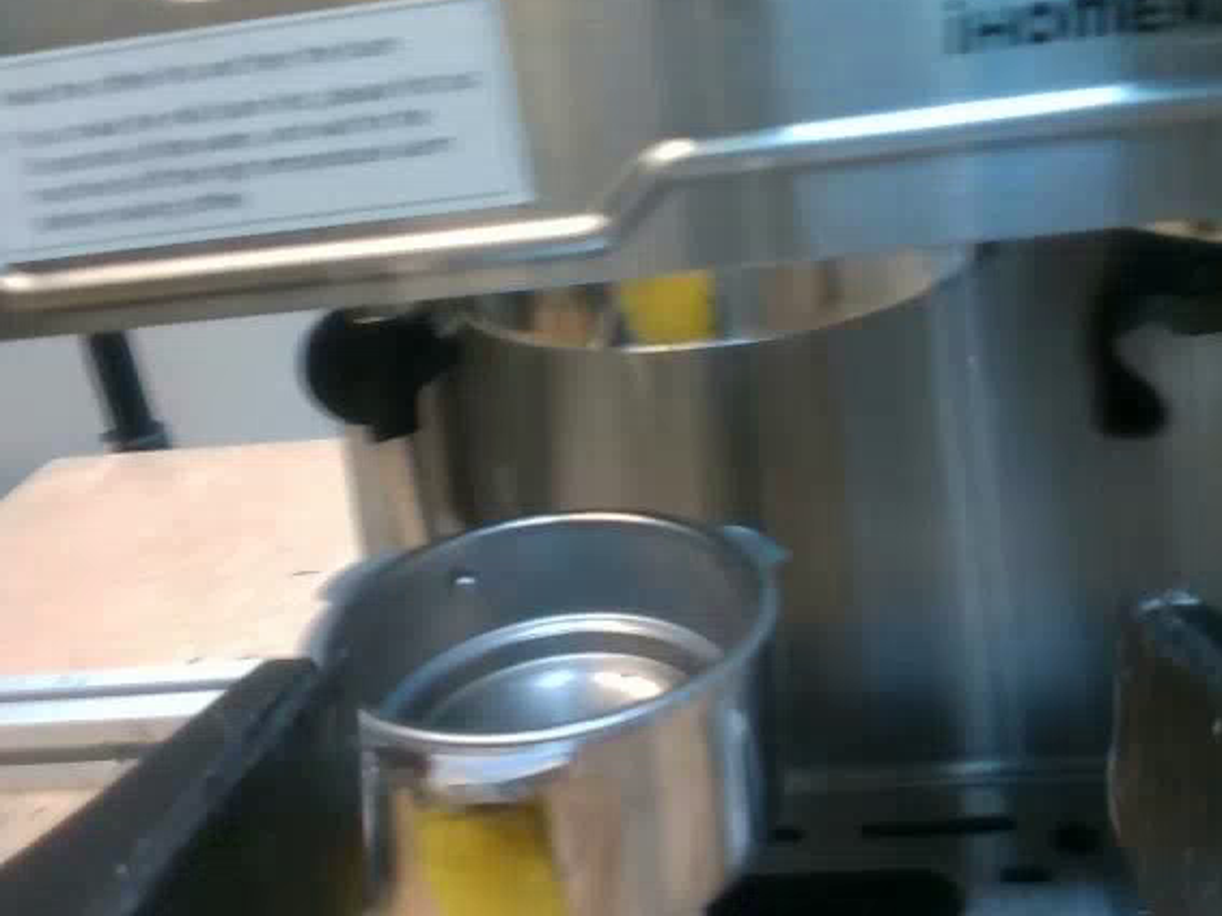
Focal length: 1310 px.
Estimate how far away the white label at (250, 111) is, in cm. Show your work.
Real span ≈ 2.6 cm
Endpoints: (239, 23), (268, 243)
Span in the image = √((268 - 239)² + (243 - 23)²) = 222 px
Distance from the camera = focal length × real span / span in the image = 1310 × 2.6 / 222 = 15.3 cm
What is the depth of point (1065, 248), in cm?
28.0
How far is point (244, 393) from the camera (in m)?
0.884
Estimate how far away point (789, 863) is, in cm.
30.3
